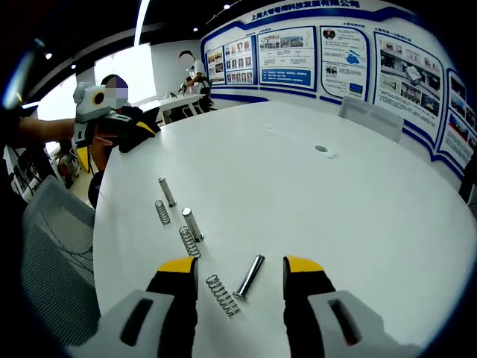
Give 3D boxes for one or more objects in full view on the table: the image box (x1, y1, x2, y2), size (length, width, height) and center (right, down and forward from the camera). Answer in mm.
1. silver metal pin: [182, 207, 204, 242], [13, 9, 57], [-55, 61, 186] mm

